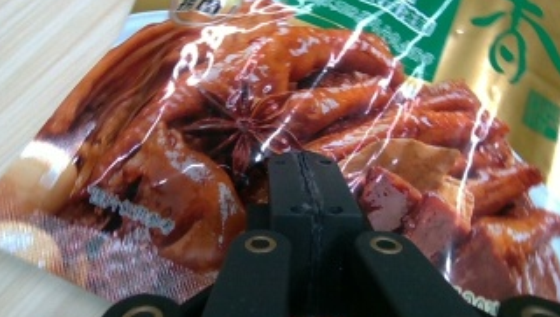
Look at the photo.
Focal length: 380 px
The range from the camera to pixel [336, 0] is 14.2 cm.
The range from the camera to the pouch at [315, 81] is 11.6 cm.
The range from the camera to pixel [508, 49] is 14.2 cm.
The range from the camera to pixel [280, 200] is 8.4 cm.
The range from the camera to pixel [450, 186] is 11.7 cm.
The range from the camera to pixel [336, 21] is 12.6 cm.
